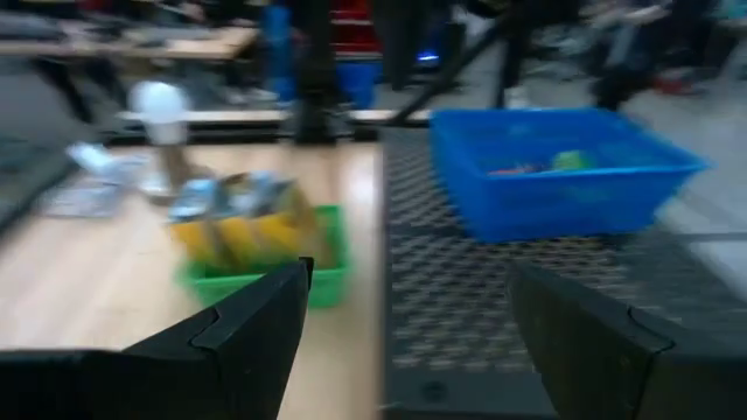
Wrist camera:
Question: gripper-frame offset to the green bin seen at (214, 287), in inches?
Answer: In the end effector's own frame, reaching the green bin seen at (214, 287) takes a move of 6 in to the left, 5 in down and 7 in forward.

